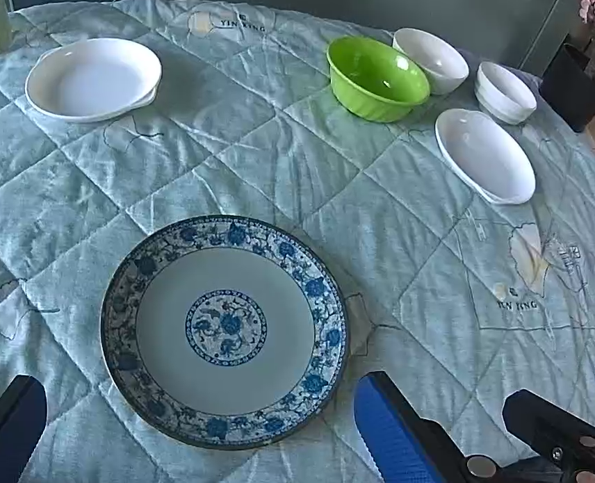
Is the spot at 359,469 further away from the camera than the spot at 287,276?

no

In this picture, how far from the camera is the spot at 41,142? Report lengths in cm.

35.0cm

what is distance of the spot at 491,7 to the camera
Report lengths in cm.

72.7cm

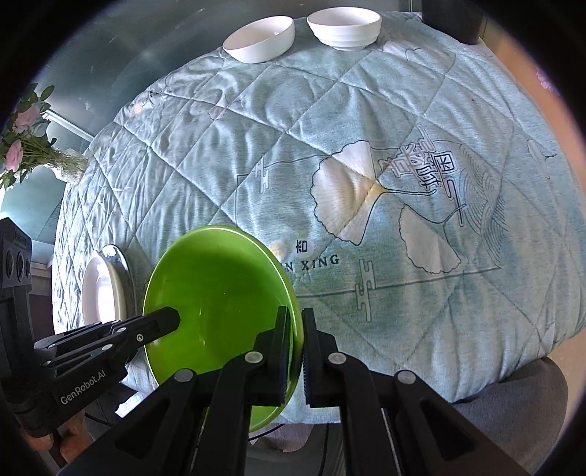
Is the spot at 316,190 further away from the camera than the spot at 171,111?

no

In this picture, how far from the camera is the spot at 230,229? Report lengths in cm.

12.4cm

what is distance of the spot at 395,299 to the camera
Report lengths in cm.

15.5cm

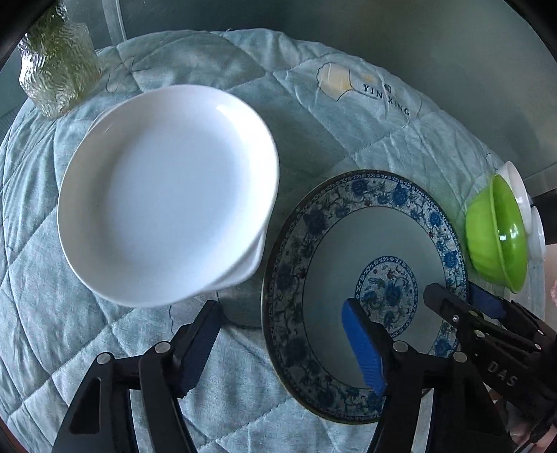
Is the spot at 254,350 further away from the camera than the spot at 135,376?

yes

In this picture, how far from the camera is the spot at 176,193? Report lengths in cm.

13.0cm

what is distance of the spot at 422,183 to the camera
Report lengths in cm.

17.9cm

